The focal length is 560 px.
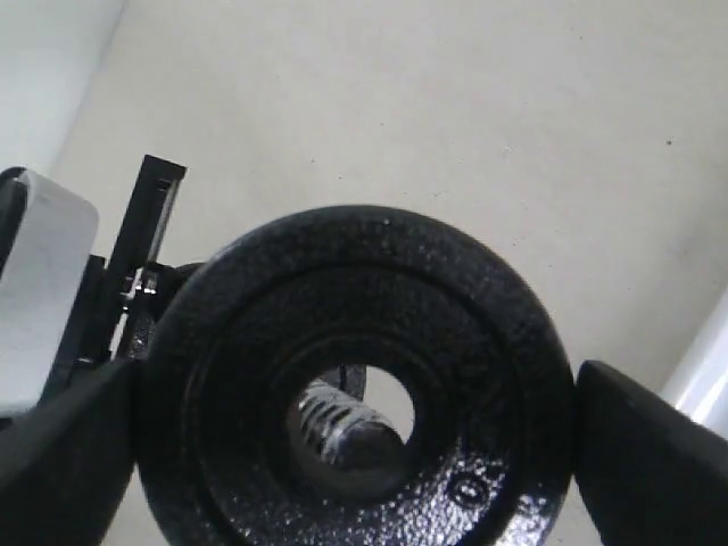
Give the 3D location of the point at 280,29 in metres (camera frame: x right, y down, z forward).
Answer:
(-0.070, -0.185, 0.482)

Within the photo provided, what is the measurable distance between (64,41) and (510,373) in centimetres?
75.4

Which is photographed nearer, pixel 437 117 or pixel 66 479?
pixel 66 479

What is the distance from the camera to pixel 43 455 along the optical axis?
70 millimetres

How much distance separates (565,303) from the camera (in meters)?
0.26

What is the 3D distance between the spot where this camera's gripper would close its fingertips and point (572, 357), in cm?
15.9

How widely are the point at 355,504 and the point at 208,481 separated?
0.086 feet

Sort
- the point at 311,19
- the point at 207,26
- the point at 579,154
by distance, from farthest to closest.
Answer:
the point at 207,26, the point at 311,19, the point at 579,154

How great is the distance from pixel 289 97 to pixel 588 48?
24.3 cm

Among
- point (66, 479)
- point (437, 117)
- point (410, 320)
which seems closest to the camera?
point (66, 479)

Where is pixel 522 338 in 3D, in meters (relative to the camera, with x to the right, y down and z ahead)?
(0.027, 0.016, 0.096)

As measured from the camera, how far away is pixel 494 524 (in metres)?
0.06

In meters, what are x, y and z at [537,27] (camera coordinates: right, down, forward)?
(0.093, -0.116, 0.300)

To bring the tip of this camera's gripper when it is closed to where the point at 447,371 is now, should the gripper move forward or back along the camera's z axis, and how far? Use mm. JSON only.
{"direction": "back", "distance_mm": 24}

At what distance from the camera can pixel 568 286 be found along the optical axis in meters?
0.26

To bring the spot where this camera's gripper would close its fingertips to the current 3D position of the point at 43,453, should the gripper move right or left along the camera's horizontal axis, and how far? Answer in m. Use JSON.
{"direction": "left", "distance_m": 0.039}

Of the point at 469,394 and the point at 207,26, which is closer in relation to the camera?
the point at 469,394

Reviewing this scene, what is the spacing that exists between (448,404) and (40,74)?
754mm

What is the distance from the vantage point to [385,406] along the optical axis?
0.316 ft

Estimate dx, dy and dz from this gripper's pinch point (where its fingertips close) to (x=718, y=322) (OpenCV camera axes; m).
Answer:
(0.131, -0.004, 0.088)

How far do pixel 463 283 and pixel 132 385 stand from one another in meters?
0.06

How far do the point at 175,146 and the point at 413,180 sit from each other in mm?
325

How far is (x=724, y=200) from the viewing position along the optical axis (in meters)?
0.22

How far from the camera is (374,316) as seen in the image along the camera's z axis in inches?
3.75

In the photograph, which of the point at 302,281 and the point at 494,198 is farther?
the point at 494,198

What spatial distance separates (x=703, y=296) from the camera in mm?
218

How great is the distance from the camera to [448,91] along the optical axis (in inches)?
13.14
